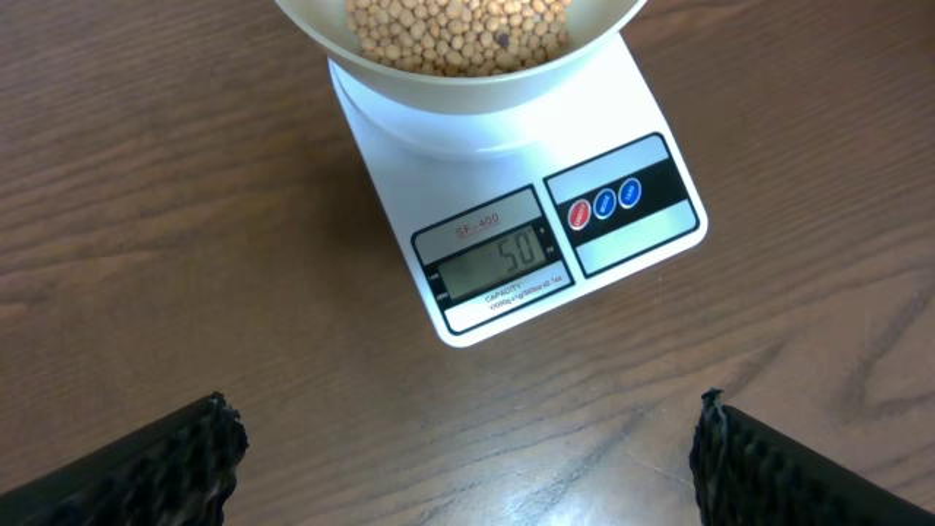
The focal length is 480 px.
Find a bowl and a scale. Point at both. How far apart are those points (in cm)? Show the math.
Bowl: pixel (460, 66), depth ≈ 22.2 cm
Scale: pixel (514, 235), depth ≈ 24.1 cm
Offset in the image plane ≈ 8.3 cm
Depth offset = 24.1 - 22.2 = 1.9 cm
Straight-line distance = √(offset in the image plane² + depth offset²) = √(8.3² + 1.9²) = 8.5 cm
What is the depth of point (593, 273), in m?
0.243
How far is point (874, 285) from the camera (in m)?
0.258
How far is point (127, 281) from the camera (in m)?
0.252
